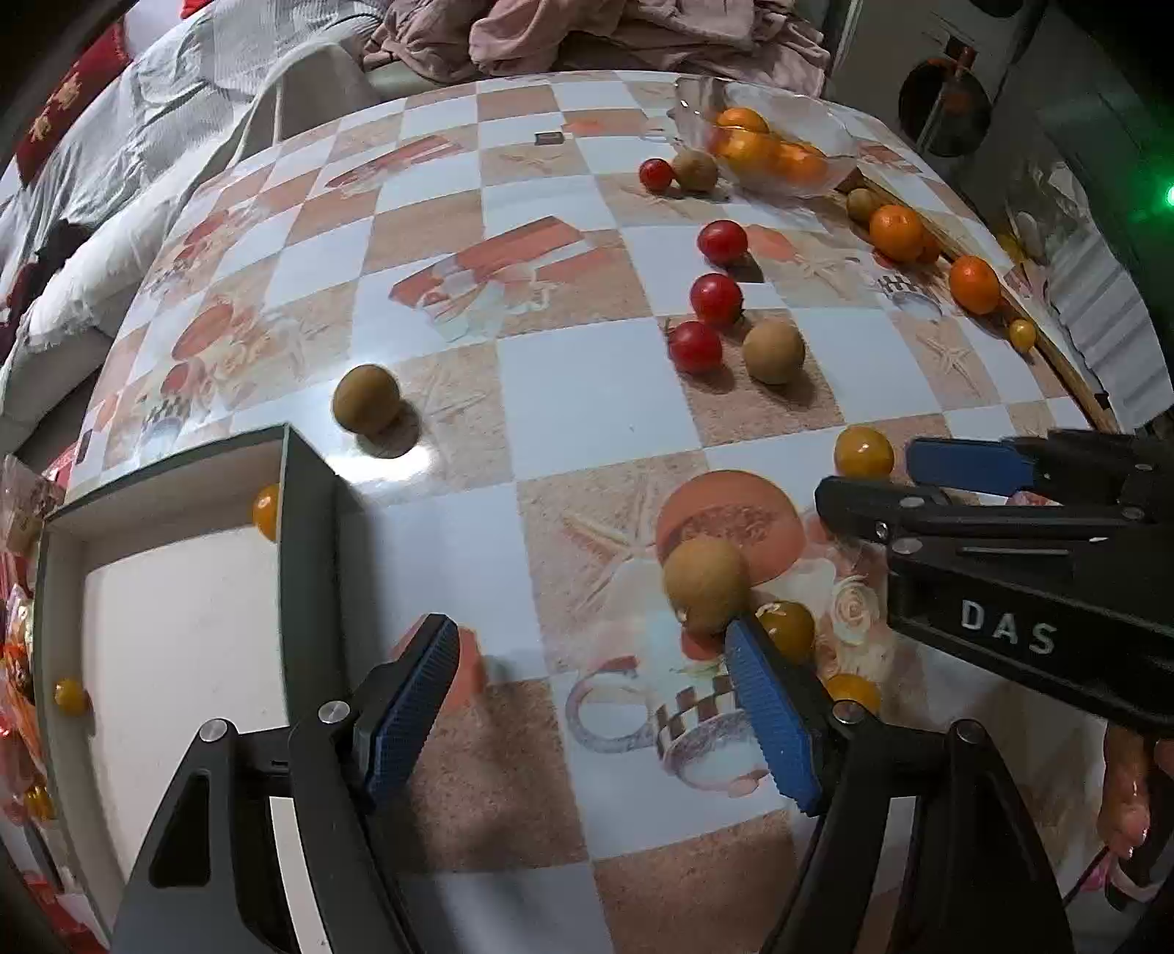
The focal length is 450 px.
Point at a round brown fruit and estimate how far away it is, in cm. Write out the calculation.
Location: (706, 577)
Edge pixels: (670, 603), (746, 565)
Size in pixels = sqrt((746 - 670)^2 + (603 - 565)^2) = 85 px
Physical size ≈ 2.4 cm
Distance = focal length * physical size / size in pixels = 450 * 2.4 / 85 = 12.7 cm
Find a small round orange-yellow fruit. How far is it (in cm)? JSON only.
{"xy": [266, 501], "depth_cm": 12.6}
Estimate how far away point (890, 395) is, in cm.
16.9
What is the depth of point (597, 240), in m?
0.196
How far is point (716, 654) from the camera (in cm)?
13.2
